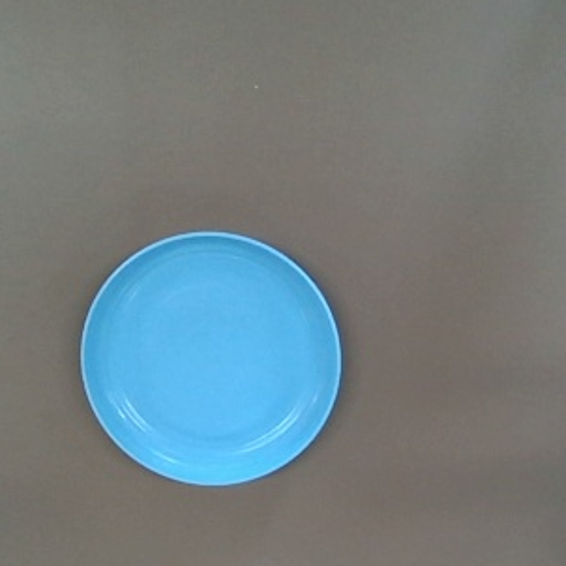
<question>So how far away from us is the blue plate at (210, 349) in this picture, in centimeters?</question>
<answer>56.9 centimeters or so.</answer>
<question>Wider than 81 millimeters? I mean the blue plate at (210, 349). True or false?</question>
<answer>True</answer>
